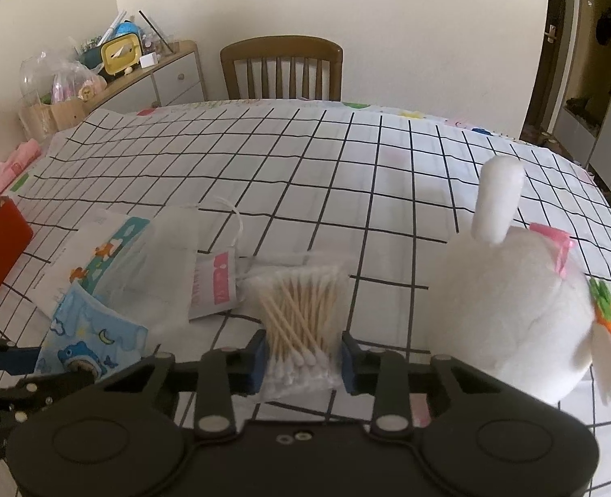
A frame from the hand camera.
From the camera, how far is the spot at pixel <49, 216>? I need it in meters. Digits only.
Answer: 0.293
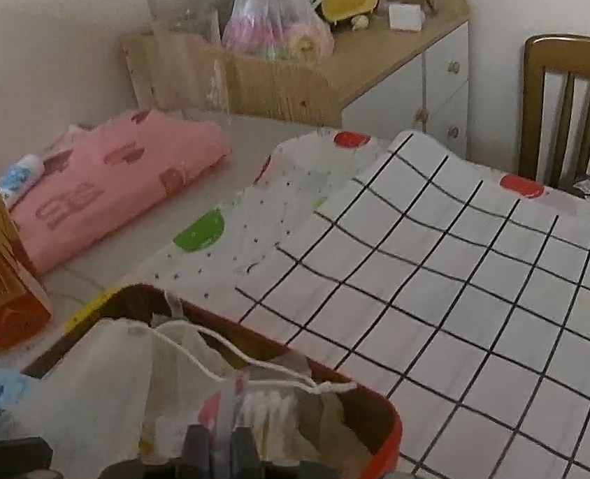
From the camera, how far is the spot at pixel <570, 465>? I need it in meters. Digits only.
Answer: 0.244
